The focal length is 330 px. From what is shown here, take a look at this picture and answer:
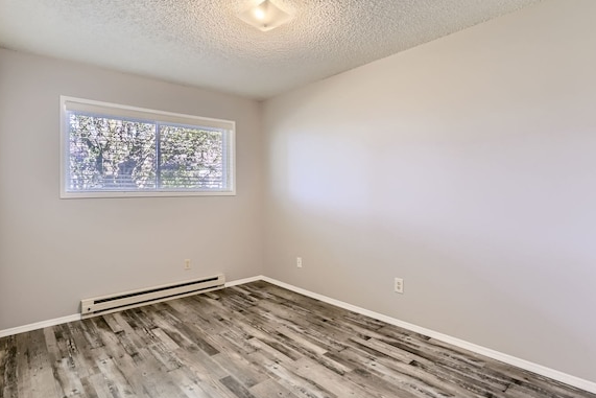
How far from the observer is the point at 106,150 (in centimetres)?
323

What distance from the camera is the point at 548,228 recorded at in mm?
2162

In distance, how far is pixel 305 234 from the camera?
3.84 m

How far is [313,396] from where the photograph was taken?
194 cm

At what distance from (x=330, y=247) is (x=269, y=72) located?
1.90 meters

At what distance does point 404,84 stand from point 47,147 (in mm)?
3172

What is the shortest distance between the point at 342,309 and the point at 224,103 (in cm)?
276

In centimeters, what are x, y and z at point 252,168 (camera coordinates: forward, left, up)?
(439, 61, 40)

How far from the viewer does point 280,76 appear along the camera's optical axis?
3461 millimetres

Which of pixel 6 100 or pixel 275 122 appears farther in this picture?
pixel 275 122

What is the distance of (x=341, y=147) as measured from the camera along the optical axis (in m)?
3.41

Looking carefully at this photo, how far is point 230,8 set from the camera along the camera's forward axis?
2.15m

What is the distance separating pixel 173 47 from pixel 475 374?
10.7ft

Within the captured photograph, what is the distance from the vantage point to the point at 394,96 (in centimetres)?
297

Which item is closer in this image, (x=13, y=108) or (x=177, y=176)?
(x=13, y=108)

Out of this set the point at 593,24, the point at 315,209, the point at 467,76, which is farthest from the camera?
the point at 315,209

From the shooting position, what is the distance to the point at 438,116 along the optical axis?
8.79 feet

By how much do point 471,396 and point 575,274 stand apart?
0.98 meters

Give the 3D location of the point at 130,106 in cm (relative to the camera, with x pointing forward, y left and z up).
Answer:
(335, 171, 95)

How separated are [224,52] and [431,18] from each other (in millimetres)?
1630

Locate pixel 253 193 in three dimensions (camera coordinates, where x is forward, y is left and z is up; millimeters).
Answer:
(4403, 598, 70)

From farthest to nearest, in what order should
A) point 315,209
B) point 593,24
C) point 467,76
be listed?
point 315,209 > point 467,76 > point 593,24

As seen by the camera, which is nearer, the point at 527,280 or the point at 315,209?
the point at 527,280
